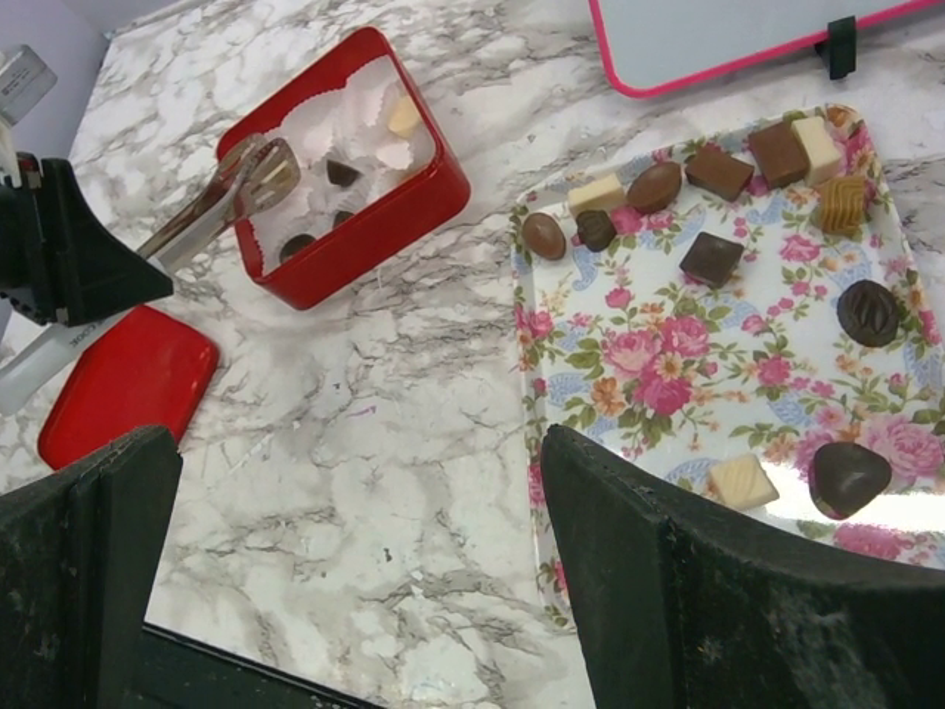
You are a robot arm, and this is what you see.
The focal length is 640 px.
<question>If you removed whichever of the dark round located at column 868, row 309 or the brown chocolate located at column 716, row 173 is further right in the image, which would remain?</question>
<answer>The brown chocolate</answer>
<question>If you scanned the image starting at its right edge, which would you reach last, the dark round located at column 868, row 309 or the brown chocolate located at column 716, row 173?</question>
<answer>The brown chocolate</answer>
